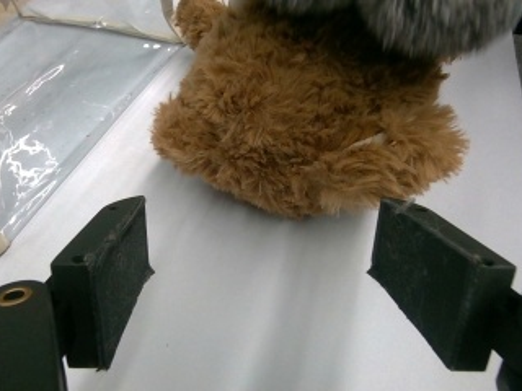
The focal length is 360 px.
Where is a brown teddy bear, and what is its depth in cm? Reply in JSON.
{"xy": [309, 123], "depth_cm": 14.4}
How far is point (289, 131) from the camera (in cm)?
14.6
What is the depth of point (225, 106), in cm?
15.5
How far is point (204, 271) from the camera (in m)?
0.20
